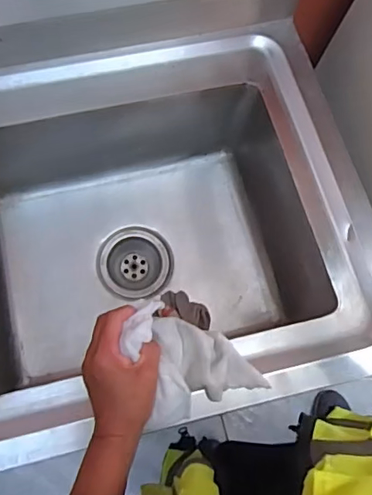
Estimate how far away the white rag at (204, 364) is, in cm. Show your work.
Endpoints: (147, 428), (268, 380)
True span ≈ 12.7 cm
Span in the image = √((268 − 147)² + (428 − 380)²) = 130 px
Focal length ≈ 490 px
Depth = focal length × true span / span in the image = 490 × 12.7 / 130 = 47.9 cm
